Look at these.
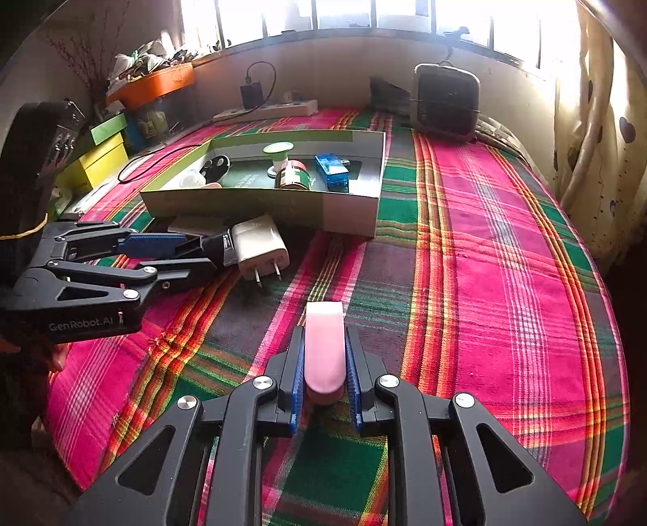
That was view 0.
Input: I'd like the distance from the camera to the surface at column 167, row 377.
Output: 11.6 cm
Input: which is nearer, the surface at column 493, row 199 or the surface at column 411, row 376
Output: The surface at column 411, row 376
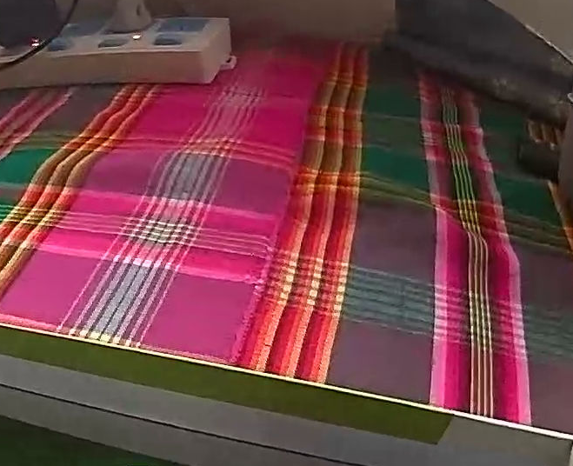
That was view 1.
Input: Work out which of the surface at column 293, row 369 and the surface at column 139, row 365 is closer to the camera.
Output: The surface at column 139, row 365
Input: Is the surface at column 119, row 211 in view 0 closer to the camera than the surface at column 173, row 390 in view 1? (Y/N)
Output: N
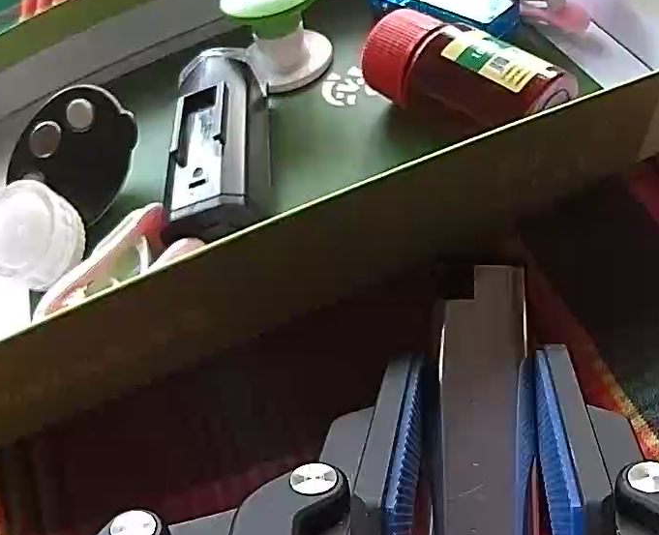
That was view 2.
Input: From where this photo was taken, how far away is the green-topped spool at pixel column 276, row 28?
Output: 17.8 cm
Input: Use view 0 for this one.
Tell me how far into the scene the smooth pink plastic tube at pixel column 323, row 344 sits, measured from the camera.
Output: 10.4 cm
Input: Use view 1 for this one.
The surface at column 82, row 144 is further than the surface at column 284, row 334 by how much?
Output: 9.3 cm
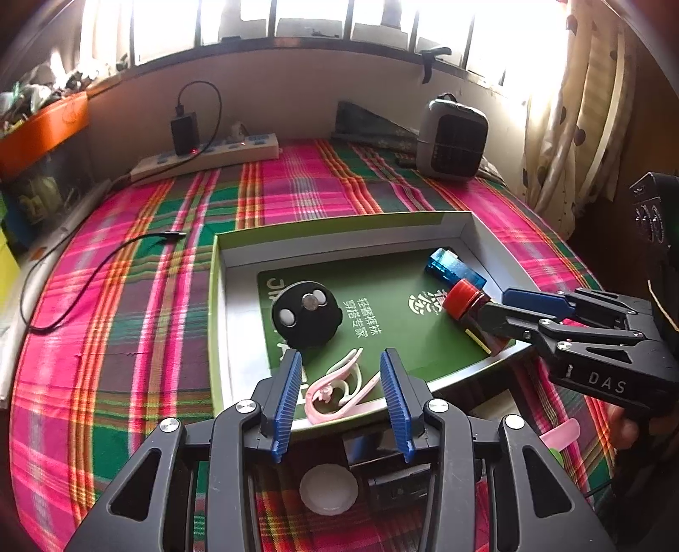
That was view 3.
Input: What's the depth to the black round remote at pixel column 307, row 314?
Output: 15.7 cm
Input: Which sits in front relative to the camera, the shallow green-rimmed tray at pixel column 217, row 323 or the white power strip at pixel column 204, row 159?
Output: The shallow green-rimmed tray
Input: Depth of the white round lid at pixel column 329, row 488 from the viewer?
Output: 9.5 cm
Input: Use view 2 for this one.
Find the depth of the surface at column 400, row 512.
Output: 8.2 cm
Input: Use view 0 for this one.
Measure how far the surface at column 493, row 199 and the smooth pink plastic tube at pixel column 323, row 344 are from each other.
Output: 24.3 cm
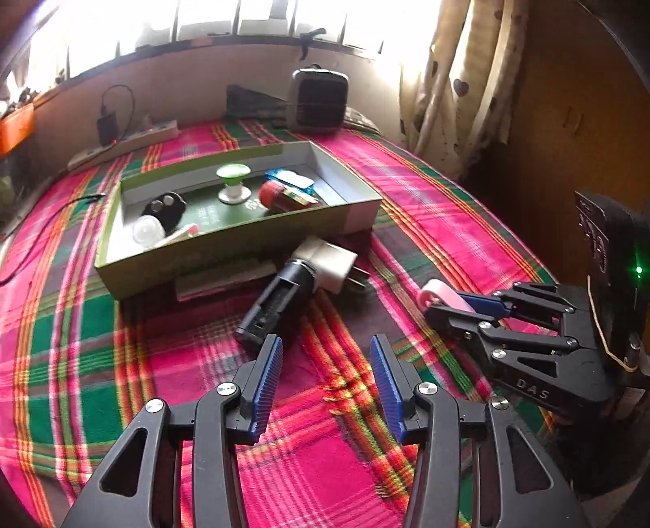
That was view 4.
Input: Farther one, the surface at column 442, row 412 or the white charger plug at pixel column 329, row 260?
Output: The white charger plug at pixel column 329, row 260
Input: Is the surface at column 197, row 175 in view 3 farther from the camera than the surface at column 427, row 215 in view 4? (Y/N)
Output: Y
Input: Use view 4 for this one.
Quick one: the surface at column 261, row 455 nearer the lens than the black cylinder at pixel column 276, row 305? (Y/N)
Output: Y
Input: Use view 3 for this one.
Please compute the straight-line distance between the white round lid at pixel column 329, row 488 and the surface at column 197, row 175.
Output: 41.3 cm
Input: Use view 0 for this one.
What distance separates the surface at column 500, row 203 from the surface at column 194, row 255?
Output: 29.4 cm
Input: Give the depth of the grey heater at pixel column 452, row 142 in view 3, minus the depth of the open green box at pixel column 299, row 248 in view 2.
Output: 20.5 cm
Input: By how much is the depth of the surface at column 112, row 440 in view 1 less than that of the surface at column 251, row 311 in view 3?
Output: 3.0 cm
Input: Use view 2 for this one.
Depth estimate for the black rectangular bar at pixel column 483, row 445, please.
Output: 10.7 cm
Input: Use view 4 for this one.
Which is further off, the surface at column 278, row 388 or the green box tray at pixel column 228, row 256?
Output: The green box tray at pixel column 228, row 256
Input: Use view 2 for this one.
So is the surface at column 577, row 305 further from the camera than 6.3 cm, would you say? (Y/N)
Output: Y
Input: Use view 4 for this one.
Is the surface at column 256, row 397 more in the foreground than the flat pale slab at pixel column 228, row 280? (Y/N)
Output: Y
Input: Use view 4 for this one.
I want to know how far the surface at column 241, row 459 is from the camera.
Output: 9.9 cm
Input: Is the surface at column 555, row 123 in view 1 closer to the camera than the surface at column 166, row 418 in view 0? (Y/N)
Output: N
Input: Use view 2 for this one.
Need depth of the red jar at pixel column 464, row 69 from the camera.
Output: 13.9 cm
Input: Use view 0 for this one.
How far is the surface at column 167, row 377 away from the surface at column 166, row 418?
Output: 7.7 cm
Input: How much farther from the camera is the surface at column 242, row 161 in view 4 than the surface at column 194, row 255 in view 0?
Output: 10.6 cm
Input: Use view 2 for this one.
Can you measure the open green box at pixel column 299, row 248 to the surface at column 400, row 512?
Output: 5.8 cm
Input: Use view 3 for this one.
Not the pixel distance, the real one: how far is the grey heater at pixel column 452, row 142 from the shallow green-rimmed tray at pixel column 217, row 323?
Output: 39.1 cm
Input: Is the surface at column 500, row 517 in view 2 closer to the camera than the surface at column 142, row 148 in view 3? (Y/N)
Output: Y
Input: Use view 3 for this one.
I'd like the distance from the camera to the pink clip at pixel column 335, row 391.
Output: 13.3 cm
